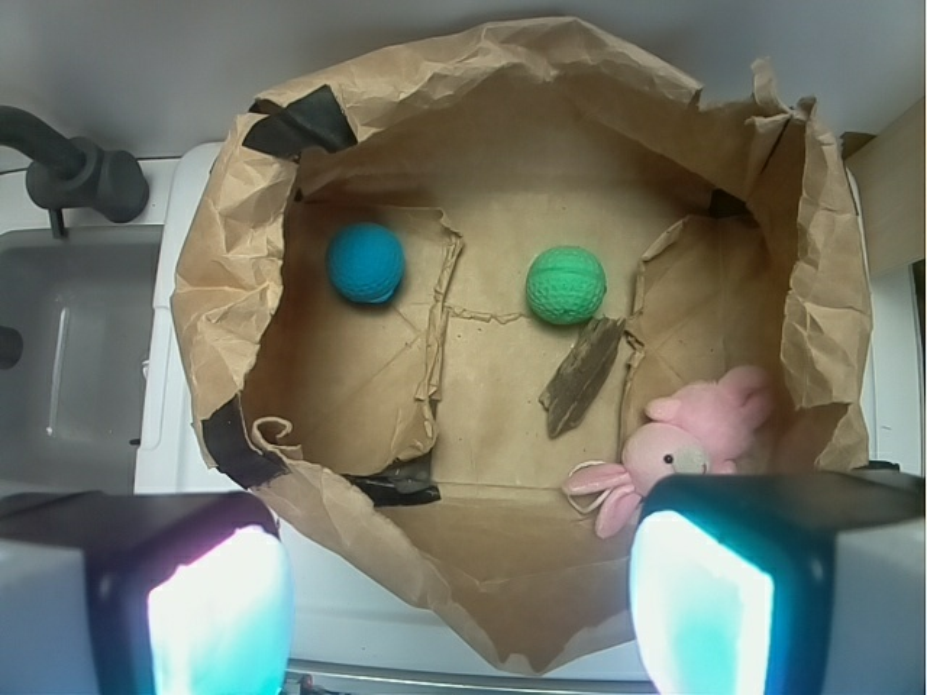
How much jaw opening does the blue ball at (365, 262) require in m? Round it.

0.04 metres.

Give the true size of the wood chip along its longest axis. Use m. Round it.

0.07 metres.

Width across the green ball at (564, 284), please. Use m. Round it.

0.04 metres.

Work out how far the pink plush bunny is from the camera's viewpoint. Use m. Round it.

0.22 metres.

